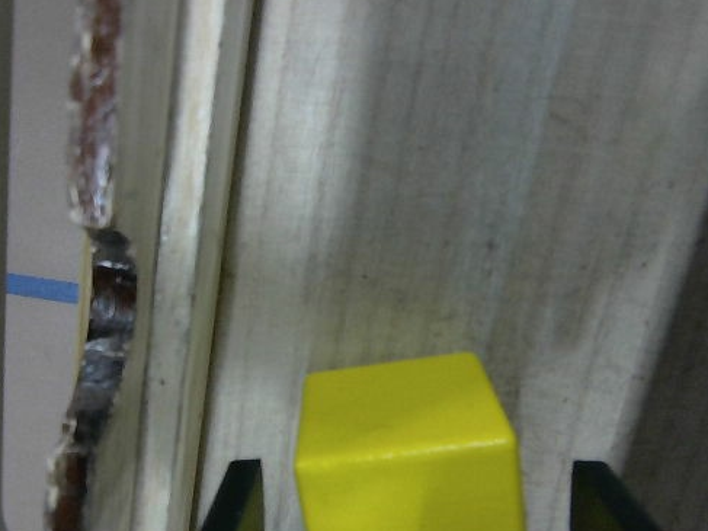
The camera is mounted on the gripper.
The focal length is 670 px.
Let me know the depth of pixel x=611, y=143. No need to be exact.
0.17 m

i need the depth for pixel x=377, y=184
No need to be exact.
0.18 m

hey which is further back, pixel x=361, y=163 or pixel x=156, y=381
pixel x=361, y=163

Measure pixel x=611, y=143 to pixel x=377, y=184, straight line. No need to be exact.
0.06 m

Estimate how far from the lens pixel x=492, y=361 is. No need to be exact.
0.19 m

